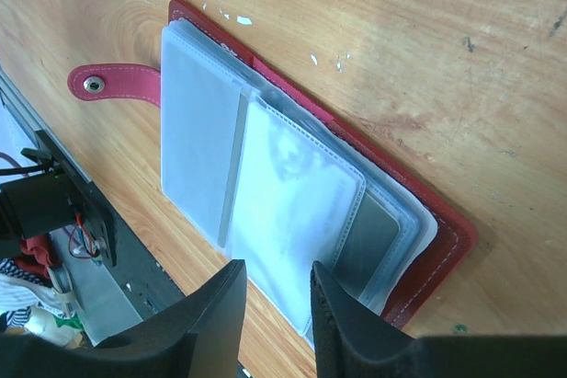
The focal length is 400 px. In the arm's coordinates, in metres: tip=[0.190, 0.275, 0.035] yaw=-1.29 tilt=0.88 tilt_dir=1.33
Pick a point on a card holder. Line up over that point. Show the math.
Card holder: pixel (452, 241)
Where the gripper would land: (300, 257)
Gap right in the picture ≈ 0.055 m
Gap up in the picture ≈ 0.027 m
Picture right, in the arm's axes = (cos(yaw), sin(yaw)) = (cos(-1.29), sin(-1.29)) = (0.277, -0.961)
Picture up, in the arm's axes = (-sin(yaw), cos(yaw)) = (0.961, 0.277)
Move = gap right · picture right + gap up · picture up = 0.055 · (0.277, -0.961) + 0.027 · (0.961, 0.277) = (0.041, -0.045) m
Target = tip + move = (0.190, 0.275) + (0.041, -0.045) = (0.231, 0.230) m
Length of the move = √(0.041² + (-0.045)²) = 0.061 m
Lined up already (within 0.02 m)? 0.061 ≥ 0.02, so no
